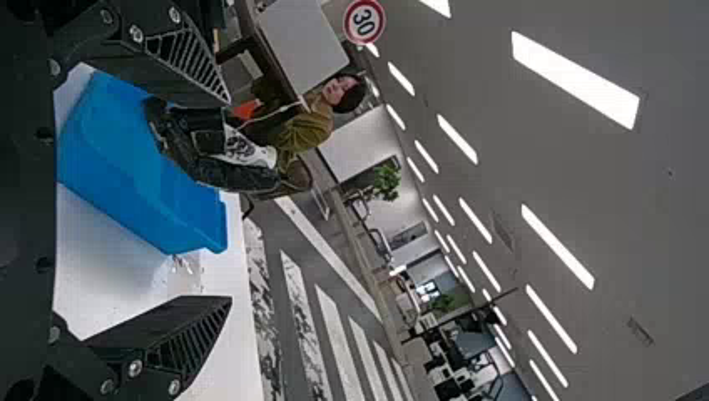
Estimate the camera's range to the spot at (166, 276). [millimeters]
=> That's 483 mm.
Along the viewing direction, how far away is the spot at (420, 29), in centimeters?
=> Depth: 484.0 cm.
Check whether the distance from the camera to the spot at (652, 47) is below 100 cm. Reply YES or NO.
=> NO
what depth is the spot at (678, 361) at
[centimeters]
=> Estimated at 317.6 cm.
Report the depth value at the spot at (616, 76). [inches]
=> That's 90.2 in.
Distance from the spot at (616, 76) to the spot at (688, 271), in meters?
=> Straight line: 1.476 m.
